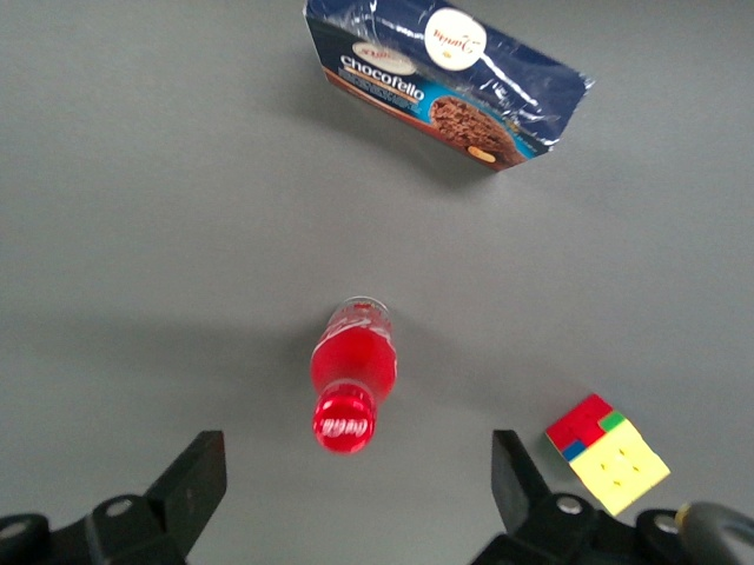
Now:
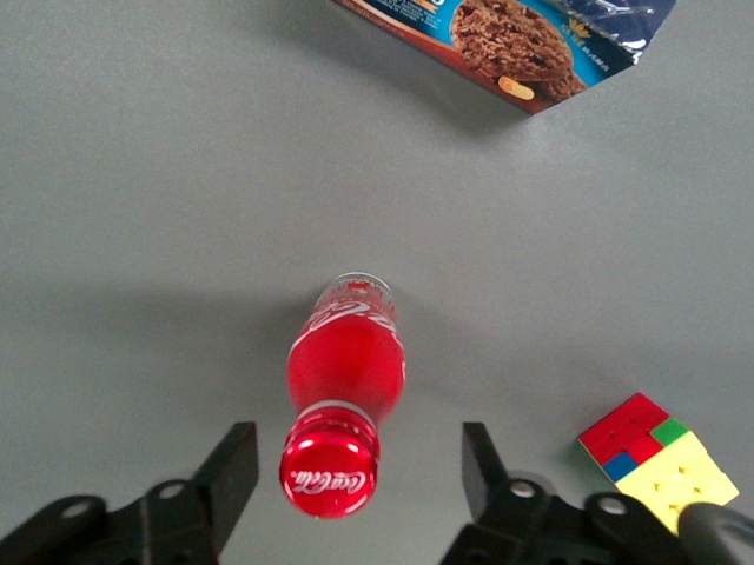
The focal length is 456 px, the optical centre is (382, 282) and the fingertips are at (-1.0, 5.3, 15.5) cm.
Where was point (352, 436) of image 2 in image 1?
[359, 399]
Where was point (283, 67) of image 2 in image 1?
[302, 136]
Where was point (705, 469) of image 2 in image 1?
[640, 451]
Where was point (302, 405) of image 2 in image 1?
[323, 386]
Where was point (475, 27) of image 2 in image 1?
[447, 115]
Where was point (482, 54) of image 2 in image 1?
[454, 131]
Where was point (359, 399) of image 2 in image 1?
[362, 381]
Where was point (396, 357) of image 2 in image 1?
[390, 357]
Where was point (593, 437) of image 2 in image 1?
[556, 429]
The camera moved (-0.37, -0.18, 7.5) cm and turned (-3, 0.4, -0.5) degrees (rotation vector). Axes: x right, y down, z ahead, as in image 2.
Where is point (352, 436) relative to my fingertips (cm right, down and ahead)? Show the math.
Same point in image 1: (359, 399)
Lens distortion: small
Corrected for the turn = (359, 399) rotated by (3, -0.4, 0.5) degrees = (355, 374)
Parallax in y = 374 - 436 = -62 px
Pixels from centre = 374 - 282 = 92 px
Depth = (focal length * move down - pixels from centre * move ahead) / parallax = (456 * (-0.18) - 92 * 7.5) / (-62) = (-82.08 - 690) / (-62) = -772.08 / (-62) = 12.5 cm
Right of the camera = (x - centre x) * depth / focal length = (352 - 382) * 12.5 / 456 = -0.8 cm
Down from the camera = (y - centre y) * depth / focal length = (436 - 282) * 12.5 / 456 = 4.2 cm
Offset = (right, down, depth) - fingertips = (-0.8, 4.2, 12.5) - (-1.0, 5.3, 15.5) = (0.2, -1.1, -3.0) cm
If I closed now, would that point be between the fingertips? maybe
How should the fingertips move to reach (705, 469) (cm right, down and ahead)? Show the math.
Same point in image 1: (640, 451)
Lens distortion: small
Corrected for the turn = (640, 451) rotated by (3, -0.4, 0.5) degrees = (630, 426)
Parallax in x = 630 - 705 = -75 px
Pixels from centre = 630 - 382 = 248 px
Depth = (focal length * move right - pixels from centre * move ahead) / parallax = (456 * (-0.37) - 248 * 7.5) / (-75) = (-168.72 - 1860) / (-75) = -2028.72 / (-75) = 27.0 cm
Right of the camera: about 19.3 cm
Down from the camera: about 11.2 cm
Offset = (right, down, depth) - fingertips = (19.3, 11.2, 27.0) - (-1.0, 5.3, 15.5) = (20.3, 5.9, 11.5) cm
If I closed now, would that point be between the fingertips? no
